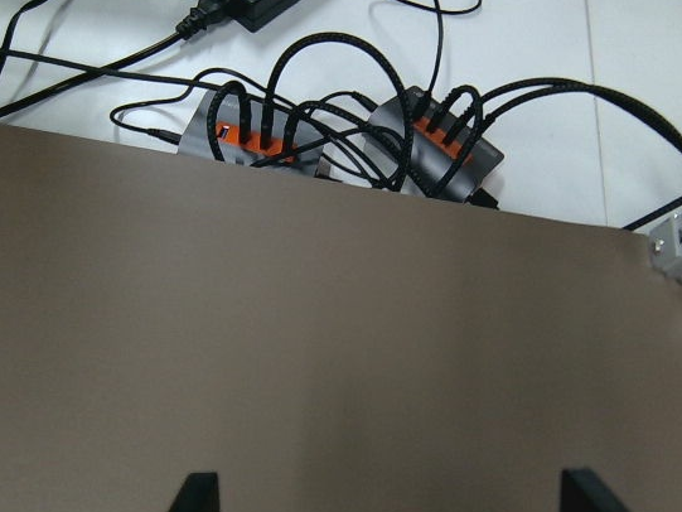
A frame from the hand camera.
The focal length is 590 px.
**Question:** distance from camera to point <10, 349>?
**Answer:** Point <10, 349> sits about 0.279 m away.

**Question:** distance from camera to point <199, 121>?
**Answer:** Point <199, 121> sits about 0.395 m away.

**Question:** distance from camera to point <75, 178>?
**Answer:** Point <75, 178> sits about 0.319 m away.

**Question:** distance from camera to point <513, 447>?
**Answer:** Point <513, 447> sits about 0.298 m away.

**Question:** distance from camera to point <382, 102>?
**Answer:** Point <382, 102> sits about 0.453 m away.

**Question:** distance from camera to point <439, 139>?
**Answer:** Point <439, 139> sits about 0.423 m away.

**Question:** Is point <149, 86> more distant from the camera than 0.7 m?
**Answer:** no

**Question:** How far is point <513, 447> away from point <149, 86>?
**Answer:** Straight line: 0.340 m.

